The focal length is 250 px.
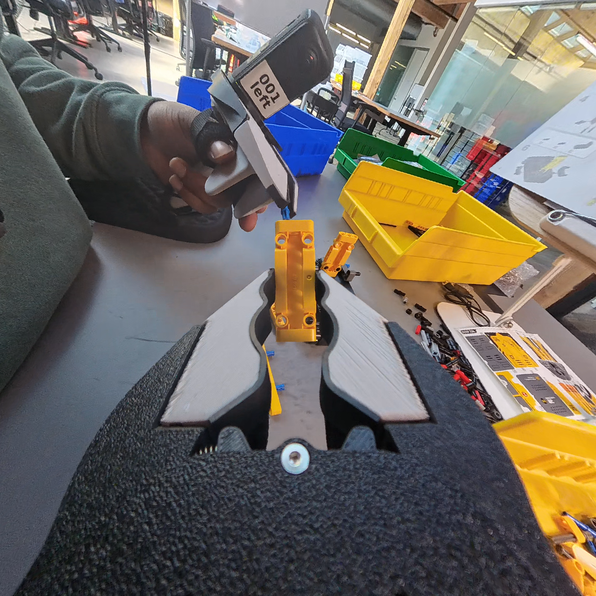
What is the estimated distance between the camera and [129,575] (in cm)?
3.8

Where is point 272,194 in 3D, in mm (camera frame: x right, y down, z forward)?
(-16, -65, 159)

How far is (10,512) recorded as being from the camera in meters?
0.120

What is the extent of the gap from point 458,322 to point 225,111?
37.4cm

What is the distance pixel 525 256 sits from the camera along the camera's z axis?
432mm

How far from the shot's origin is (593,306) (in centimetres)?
271.3

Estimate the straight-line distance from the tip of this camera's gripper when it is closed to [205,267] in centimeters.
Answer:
16.5

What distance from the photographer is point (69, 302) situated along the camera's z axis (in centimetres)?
20.1

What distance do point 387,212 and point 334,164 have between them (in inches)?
13.34

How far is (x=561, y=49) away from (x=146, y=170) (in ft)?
18.983

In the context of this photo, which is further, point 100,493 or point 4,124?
point 4,124

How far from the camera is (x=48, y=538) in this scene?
110 millimetres

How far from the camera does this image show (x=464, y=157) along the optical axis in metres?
4.602

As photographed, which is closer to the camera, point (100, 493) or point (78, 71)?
point (100, 493)

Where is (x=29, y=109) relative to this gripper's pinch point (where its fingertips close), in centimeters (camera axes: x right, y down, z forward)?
(-23.5, -15.1, 6.7)

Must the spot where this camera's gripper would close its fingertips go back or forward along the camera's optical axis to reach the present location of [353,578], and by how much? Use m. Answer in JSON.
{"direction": "back", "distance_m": 0.115}

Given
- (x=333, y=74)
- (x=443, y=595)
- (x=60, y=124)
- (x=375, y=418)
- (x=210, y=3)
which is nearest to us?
(x=443, y=595)

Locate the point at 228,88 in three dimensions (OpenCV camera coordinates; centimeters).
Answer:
(-4.8, -14.4, 17.2)

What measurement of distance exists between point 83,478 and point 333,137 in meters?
0.668

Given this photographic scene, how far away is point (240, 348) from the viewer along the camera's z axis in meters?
0.083

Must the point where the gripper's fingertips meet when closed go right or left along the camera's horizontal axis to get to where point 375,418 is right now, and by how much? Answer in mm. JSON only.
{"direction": "right", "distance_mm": 20}

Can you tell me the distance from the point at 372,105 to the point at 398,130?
1.683 m

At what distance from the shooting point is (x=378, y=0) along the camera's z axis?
499.5cm

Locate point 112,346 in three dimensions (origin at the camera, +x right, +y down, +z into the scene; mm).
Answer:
(-140, 36, 188)

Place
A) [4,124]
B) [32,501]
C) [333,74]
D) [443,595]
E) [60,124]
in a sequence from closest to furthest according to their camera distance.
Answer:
[443,595] → [32,501] → [4,124] → [60,124] → [333,74]

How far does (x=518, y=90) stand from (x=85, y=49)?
610.3cm
